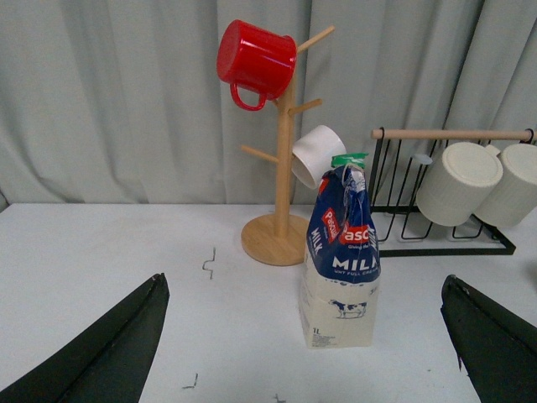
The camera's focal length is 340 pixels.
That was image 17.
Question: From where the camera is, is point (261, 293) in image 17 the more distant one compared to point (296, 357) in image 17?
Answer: Yes

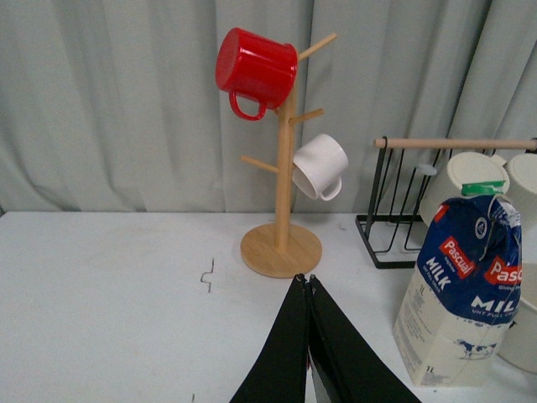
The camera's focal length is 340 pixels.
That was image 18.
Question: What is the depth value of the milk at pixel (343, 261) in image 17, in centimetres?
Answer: 29.5 cm

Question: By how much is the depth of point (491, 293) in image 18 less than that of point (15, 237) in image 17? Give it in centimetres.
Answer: 29.6 cm

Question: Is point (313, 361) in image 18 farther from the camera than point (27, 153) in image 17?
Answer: No

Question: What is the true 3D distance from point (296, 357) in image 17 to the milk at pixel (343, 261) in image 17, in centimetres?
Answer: 14.0 cm

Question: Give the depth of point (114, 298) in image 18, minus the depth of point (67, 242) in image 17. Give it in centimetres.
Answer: -9.6 cm

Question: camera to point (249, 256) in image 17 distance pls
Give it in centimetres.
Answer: 51.0 cm

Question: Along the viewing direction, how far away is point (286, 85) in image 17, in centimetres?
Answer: 38.6 cm

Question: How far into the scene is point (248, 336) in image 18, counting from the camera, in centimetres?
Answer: 39.4 cm

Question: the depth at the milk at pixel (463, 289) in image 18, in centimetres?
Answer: 27.0 cm

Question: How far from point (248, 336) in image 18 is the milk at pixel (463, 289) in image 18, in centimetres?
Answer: 23.6 cm

